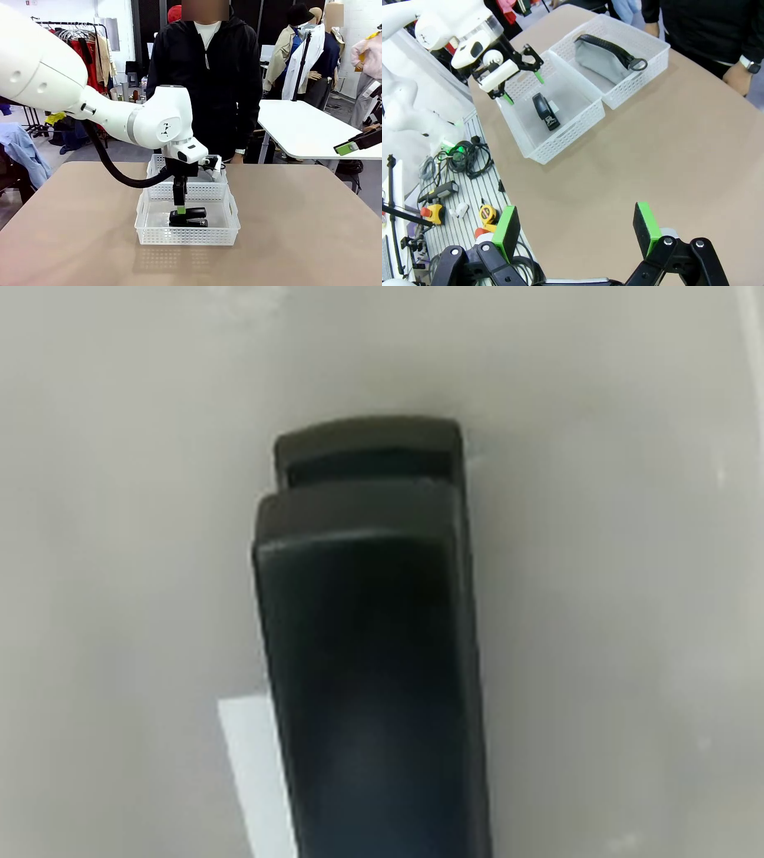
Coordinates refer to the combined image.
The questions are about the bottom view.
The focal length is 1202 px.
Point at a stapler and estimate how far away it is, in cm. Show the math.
Position in the image: (378, 780)
Edges: (286, 766), (485, 753)
Span in the image = √((485 - 286)² + (766 - 753)²) = 199 px
Actual span ≈ 3.0 cm
Depth = focal length × actual span / span in the image = 1202 × 3.0 / 199 = 18.1 cm
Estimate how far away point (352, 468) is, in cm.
18.9
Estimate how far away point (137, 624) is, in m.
0.220
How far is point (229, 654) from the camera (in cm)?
22.1
